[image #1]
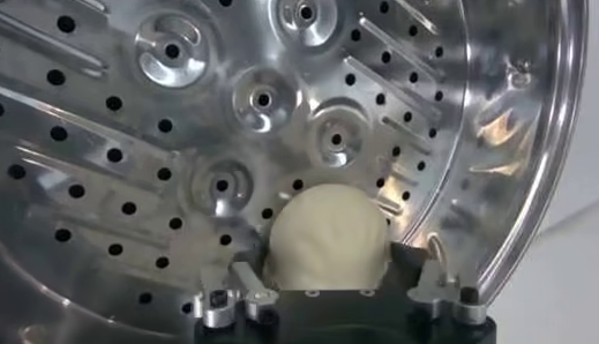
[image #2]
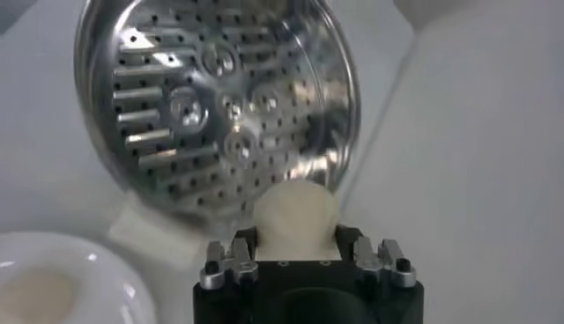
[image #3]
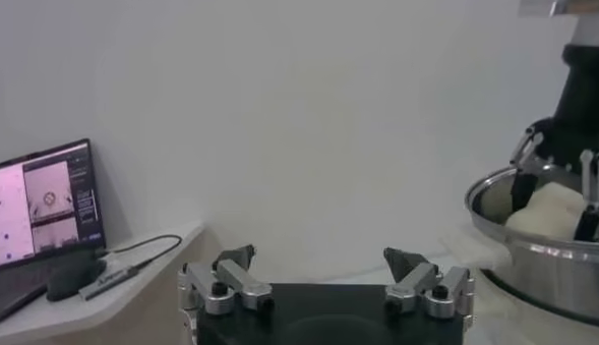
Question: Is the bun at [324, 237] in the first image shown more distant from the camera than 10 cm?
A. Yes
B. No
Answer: A.

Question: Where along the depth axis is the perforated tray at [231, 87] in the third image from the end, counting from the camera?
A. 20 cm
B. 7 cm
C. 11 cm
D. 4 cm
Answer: A.

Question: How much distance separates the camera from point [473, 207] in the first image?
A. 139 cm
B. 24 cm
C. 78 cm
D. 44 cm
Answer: B.

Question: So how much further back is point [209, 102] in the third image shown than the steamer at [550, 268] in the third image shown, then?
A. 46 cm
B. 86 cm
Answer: A.

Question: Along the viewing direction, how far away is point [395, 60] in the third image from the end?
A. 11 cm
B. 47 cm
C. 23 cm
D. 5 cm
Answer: C.

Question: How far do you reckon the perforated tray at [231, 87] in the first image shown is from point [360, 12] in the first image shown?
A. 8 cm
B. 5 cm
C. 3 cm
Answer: A.

